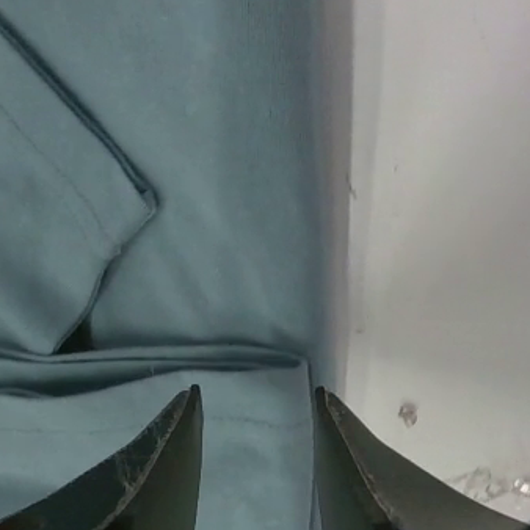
The left/right displacement of the cloth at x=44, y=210 relative to the tool tip is 6 cm to the left.
The gripper's remaining advance to be level with the cloth is 6 cm.
